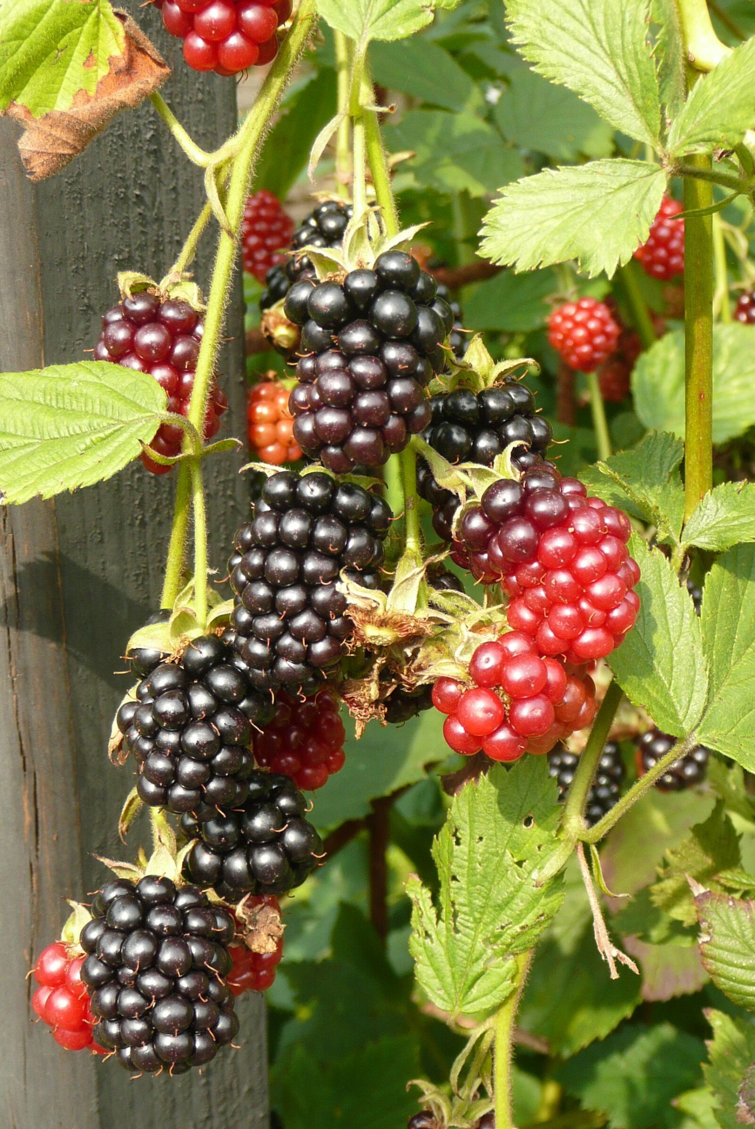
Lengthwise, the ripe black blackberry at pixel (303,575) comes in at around 2.8 cm.
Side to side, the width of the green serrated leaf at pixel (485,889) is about 2.1 cm.
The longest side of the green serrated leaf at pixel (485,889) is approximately 3.8 cm.
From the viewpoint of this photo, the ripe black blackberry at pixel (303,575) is 19.9 cm away.
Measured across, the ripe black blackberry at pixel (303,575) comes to 1.9 cm.
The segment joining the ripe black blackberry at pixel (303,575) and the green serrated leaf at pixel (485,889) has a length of 5.9 cm.
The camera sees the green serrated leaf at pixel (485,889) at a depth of 22.7 cm.
